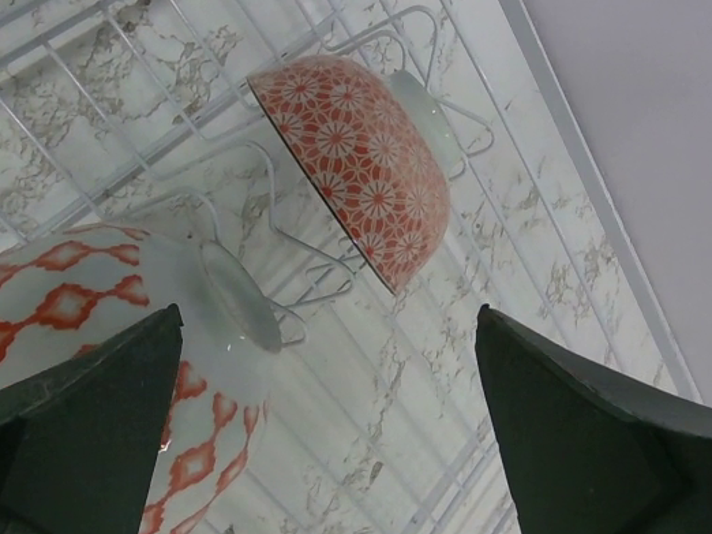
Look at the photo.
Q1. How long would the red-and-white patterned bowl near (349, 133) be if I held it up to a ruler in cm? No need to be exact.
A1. approximately 9 cm

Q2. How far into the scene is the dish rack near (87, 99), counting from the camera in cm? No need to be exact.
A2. approximately 25 cm

